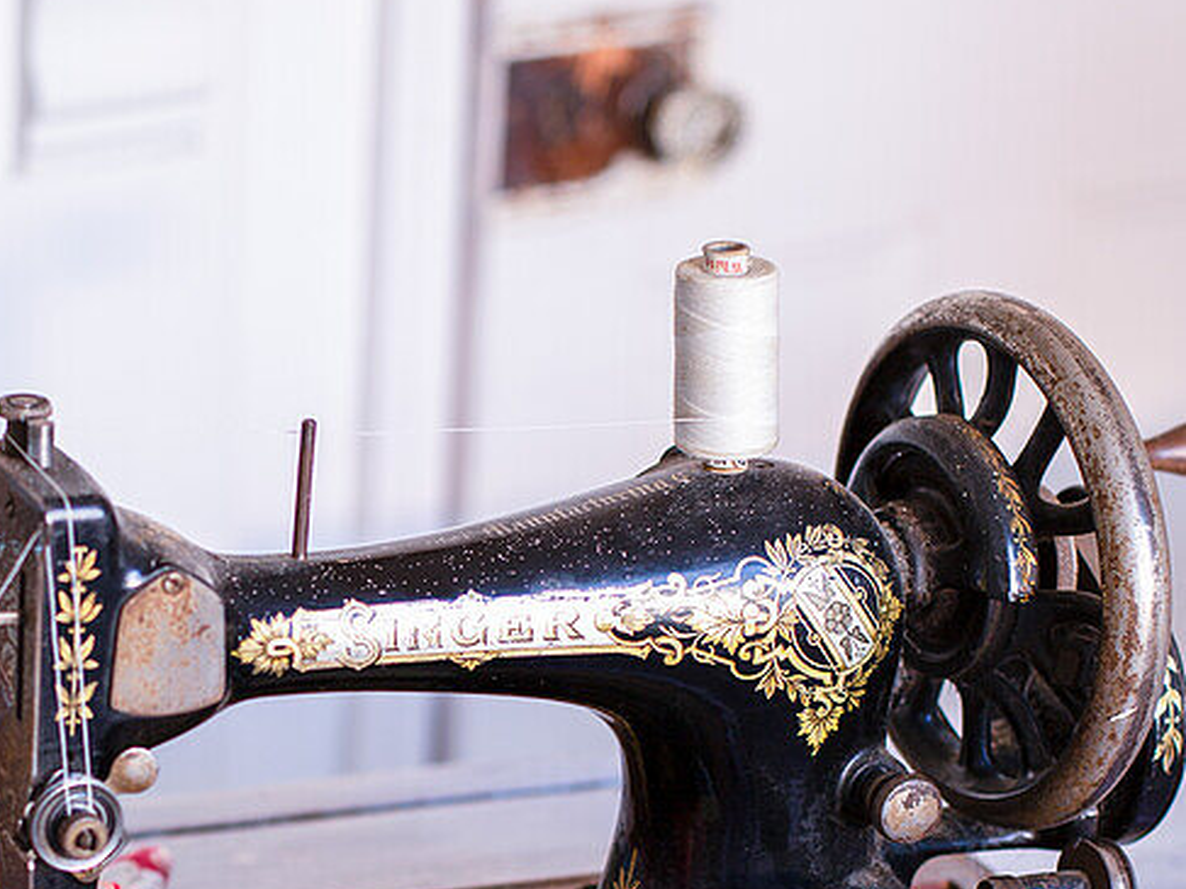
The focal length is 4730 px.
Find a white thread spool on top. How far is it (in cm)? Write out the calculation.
Pixel: (724, 354)
Endpoints: (724, 244), (724, 463)
Apparent size = 463 − 244 = 219 px
Physical size ≈ 5.8 cm
Depth = focal length × physical size / apparent size = 4730 × 5.8 / 219 = 125.3 cm
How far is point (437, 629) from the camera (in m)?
1.227
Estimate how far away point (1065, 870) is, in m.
1.288
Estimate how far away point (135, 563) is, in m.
1.180
